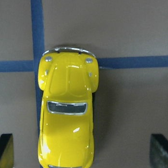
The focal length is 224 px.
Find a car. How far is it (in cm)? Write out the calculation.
Location: (66, 126)
Edges: (40, 110), (92, 110)
Apparent span = 92 − 40 = 52 px
Physical span ≈ 3.8 cm
Depth = focal length × physical span ÷ apparent span = 224 × 3.8 ÷ 52 = 16.4 cm
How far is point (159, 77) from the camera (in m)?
0.192
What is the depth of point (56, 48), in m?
0.191
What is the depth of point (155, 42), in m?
0.188
